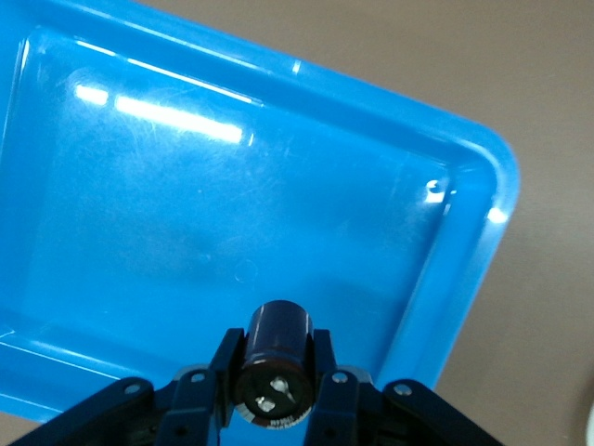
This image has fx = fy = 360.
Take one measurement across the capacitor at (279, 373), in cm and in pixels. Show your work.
Actual size ~ 5.2 cm
Edge pixels: (263, 427), (299, 306)
Apparent size = sqrt((299 - 263)**2 + (427 - 306)**2) = 126 px
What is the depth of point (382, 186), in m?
0.233
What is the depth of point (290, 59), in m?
0.191
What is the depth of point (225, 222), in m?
0.237
